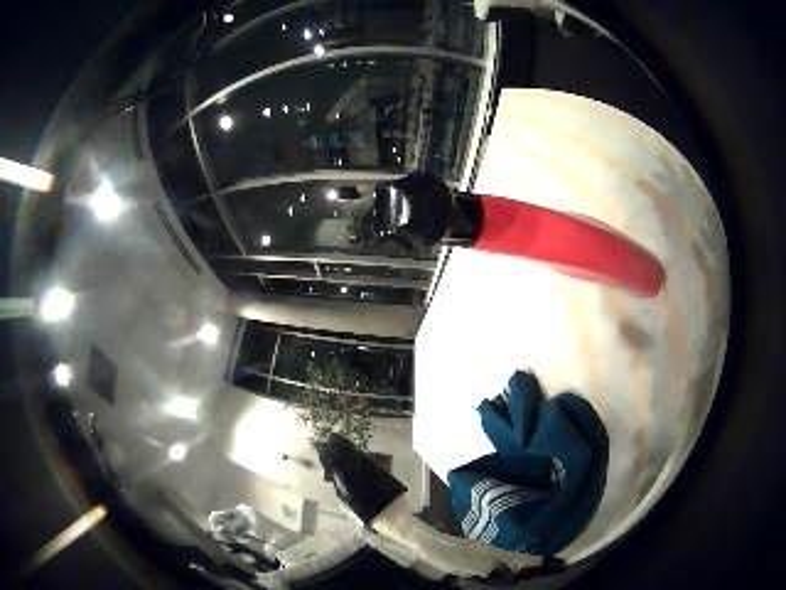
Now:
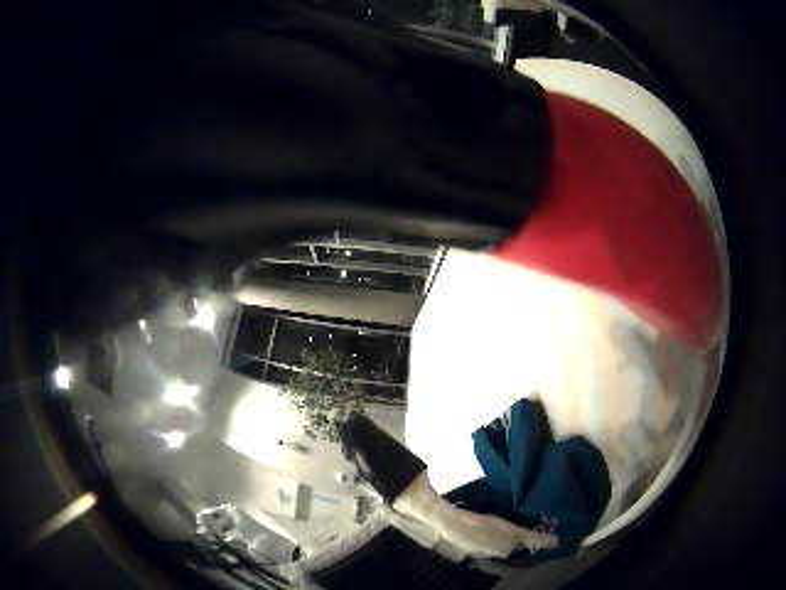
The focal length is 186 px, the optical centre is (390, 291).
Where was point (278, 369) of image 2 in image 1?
[281, 384]
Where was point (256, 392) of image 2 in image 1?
[259, 406]
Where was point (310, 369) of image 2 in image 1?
[314, 384]
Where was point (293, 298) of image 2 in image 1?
[295, 313]
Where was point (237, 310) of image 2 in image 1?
[239, 326]
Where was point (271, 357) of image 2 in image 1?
[274, 372]
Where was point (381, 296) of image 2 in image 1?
[383, 310]
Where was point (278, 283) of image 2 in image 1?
[280, 299]
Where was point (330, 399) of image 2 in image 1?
[334, 413]
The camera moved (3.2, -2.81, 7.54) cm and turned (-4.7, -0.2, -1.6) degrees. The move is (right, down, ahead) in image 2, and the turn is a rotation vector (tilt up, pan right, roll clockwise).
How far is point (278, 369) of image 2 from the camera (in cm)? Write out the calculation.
Match in image 1: (281, 384)
Lens distortion: too large to triangulate
Depth by eye ≈ 352.9 cm
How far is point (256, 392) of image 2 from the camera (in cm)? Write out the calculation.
Match in image 1: (259, 406)
Lens distortion: too large to triangulate
Depth by eye ≈ 297.9 cm
